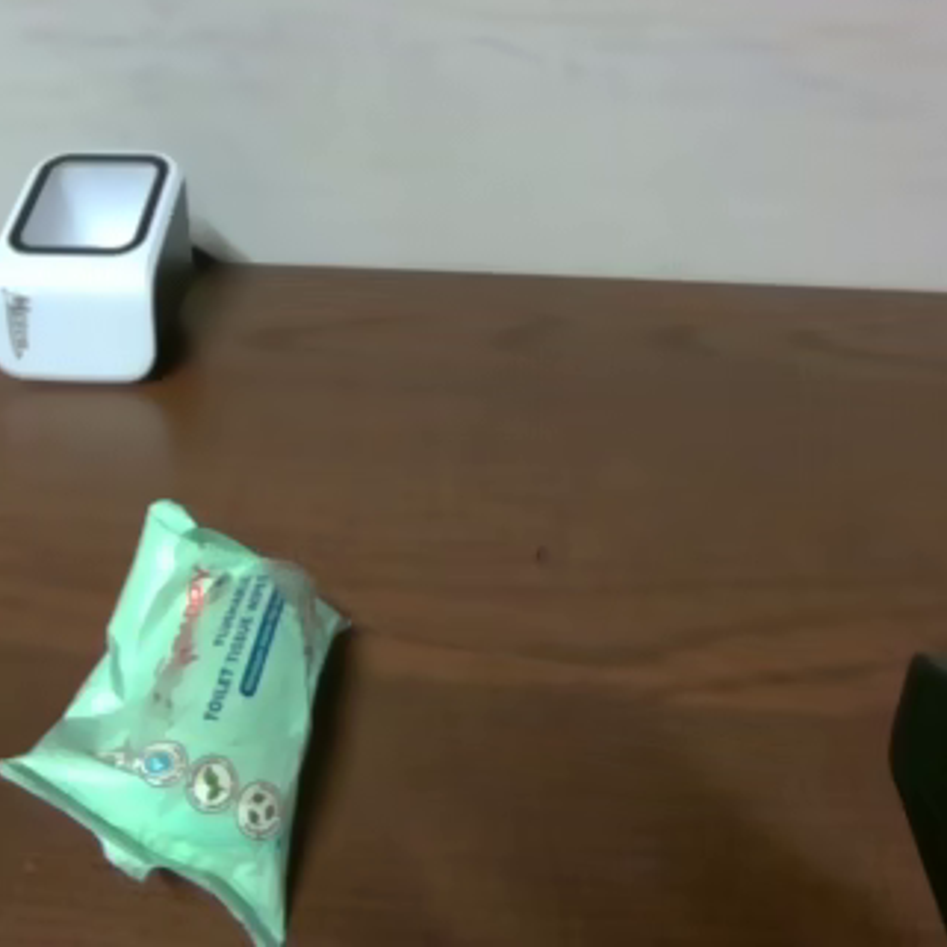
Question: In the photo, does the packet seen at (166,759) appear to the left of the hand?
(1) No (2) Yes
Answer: 2

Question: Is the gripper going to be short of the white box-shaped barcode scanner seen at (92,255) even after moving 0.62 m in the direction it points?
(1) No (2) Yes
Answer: 1

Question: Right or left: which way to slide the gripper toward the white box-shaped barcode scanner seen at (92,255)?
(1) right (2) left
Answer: 2

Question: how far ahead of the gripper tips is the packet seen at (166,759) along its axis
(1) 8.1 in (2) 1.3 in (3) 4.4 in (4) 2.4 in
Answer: 3

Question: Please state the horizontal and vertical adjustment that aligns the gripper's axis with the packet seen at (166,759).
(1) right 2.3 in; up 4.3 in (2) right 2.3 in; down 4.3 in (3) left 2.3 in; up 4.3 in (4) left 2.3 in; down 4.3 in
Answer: 4

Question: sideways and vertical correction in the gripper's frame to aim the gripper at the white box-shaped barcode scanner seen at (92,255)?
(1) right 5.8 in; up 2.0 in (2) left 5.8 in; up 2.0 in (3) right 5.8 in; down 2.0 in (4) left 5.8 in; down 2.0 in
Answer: 4

